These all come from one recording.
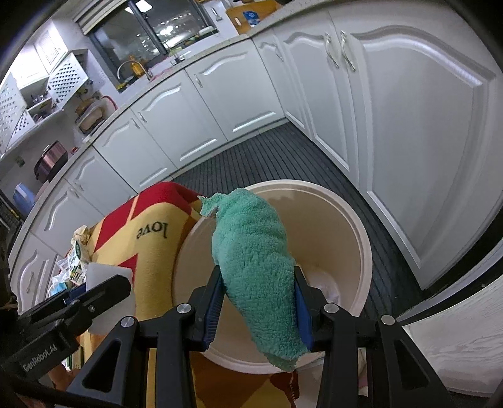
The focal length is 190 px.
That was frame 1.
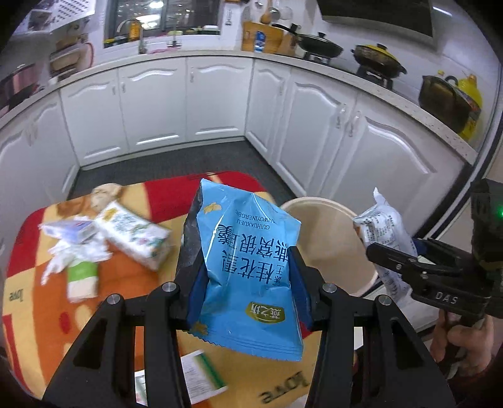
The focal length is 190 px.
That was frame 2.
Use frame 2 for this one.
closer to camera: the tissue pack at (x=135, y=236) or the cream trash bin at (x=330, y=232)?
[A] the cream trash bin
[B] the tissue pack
B
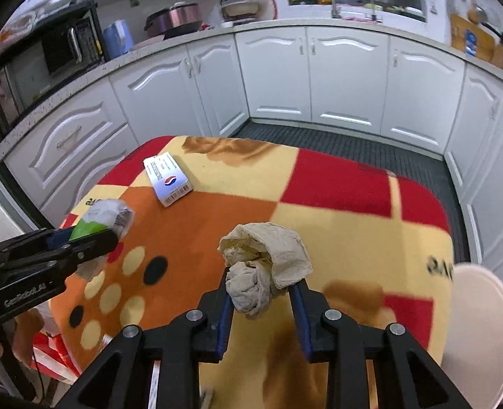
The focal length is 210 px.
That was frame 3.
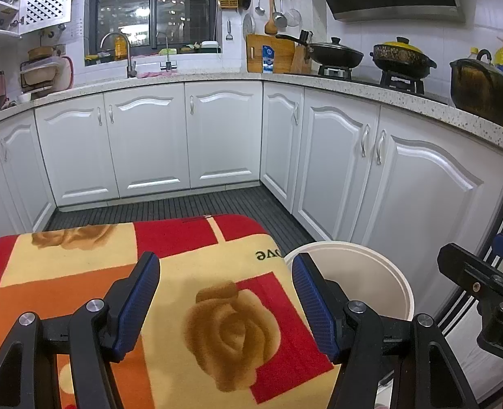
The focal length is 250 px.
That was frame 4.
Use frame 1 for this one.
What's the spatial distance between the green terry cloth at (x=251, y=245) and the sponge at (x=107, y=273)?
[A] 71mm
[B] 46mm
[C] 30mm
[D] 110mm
D
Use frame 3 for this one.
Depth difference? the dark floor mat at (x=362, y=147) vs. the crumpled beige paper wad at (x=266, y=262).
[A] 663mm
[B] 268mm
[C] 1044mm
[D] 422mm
C
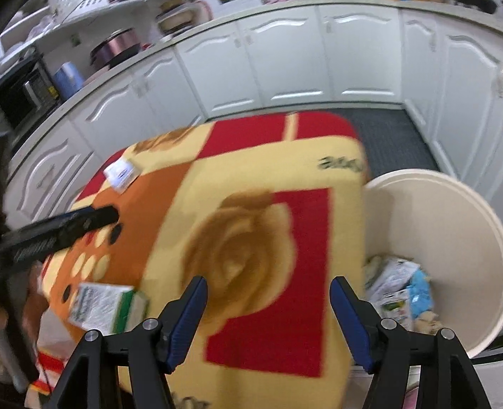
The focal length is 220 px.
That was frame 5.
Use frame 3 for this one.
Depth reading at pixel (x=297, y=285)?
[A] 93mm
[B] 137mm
A
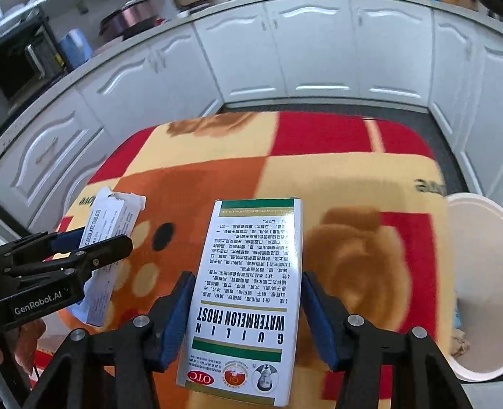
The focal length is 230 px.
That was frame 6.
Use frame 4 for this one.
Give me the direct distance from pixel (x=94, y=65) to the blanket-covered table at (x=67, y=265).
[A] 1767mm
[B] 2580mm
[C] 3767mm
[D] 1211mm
A
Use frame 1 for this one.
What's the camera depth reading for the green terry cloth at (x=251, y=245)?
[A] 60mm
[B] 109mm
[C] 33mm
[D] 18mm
B
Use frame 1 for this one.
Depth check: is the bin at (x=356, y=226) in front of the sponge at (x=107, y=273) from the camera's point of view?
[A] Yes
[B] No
B
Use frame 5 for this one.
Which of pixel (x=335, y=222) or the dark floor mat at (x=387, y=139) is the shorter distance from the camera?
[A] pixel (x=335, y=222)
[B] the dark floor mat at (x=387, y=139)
A
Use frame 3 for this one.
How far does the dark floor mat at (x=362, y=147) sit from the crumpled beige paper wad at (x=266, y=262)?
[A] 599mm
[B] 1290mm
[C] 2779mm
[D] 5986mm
B
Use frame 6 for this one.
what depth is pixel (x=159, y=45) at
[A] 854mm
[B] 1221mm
A
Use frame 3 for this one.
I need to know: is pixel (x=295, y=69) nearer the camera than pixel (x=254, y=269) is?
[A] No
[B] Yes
A
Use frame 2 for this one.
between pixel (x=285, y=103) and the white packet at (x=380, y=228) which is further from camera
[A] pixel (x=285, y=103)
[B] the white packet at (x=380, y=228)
A
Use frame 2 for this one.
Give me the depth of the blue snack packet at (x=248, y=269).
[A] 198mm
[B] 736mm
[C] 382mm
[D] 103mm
D
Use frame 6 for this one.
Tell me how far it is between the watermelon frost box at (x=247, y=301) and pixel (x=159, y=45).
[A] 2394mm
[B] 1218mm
B
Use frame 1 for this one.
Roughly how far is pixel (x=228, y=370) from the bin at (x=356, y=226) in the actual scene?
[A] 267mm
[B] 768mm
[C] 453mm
A
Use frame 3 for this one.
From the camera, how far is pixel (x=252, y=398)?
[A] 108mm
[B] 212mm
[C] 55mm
A
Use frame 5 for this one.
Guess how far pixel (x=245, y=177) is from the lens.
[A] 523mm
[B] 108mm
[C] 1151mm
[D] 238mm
D
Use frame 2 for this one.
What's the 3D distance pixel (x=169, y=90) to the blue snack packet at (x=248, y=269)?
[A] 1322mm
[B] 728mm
A
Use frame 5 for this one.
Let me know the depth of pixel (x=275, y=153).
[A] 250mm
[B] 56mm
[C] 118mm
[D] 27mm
A
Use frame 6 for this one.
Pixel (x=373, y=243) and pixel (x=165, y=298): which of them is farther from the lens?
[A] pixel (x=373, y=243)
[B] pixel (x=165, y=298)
A
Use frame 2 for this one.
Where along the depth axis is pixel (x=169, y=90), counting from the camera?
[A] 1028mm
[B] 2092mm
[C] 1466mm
A
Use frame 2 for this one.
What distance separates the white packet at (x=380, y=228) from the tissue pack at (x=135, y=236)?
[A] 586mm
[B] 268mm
B
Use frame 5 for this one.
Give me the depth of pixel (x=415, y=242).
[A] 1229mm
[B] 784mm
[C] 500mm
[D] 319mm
D
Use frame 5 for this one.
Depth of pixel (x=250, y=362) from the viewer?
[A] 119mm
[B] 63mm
A
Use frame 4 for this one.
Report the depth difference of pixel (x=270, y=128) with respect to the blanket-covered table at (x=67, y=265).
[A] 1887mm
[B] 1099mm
B
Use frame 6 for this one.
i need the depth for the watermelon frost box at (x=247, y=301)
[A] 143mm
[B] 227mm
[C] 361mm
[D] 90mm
D
